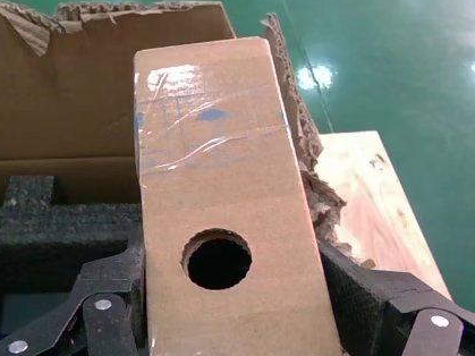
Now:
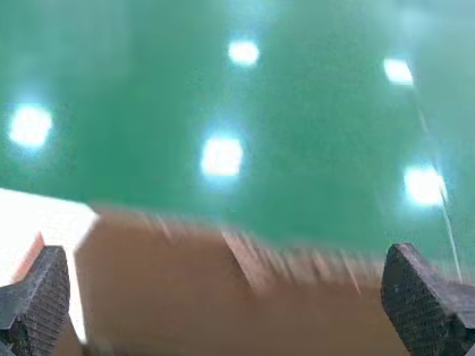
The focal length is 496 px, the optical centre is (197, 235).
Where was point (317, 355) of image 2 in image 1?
[125, 116]
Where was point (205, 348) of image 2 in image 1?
[30, 138]
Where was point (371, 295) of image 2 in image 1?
[137, 31]
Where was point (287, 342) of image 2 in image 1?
[94, 109]
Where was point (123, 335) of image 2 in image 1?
out of view
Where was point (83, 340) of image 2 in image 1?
out of view
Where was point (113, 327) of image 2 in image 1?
out of view
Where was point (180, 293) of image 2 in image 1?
out of view
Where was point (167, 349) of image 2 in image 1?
out of view
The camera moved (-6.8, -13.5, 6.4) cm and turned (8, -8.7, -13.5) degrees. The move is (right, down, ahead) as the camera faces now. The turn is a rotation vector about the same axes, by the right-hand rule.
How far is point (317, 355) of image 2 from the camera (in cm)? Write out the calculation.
Match in image 1: (125, 116)
Lens distortion: small
Corrected for the turn = (125, 116) rotated by (-8, 8.7, 13.5) degrees = (222, 183)
Disparity in y = 183 - 355 = -172 px
Pixels from centre = 183 - 235 = -52 px
Depth = (focal length * move down - pixels from centre * move ahead) / disparity = (496 * (-13.5) - (-52) * 6.4) / (-172) = (-6696 - (-332.8)) / (-172) = -6363.2 / (-172) = 37.0 cm
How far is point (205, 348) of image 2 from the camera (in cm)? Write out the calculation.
Match in image 1: (30, 138)
Lens distortion: small
Corrected for the turn = (30, 138) rotated by (-8, 8.7, 13.5) degrees = (130, 185)
Disparity in y = 185 - 348 = -163 px
Pixels from centre = 185 - 235 = -50 px
Depth = (focal length * move down - pixels from centre * move ahead) / disparity = (496 * (-13.5) - (-50) * 6.4) / (-163) = (-6696 - (-320)) / (-163) = -6376 / (-163) = 39.1 cm
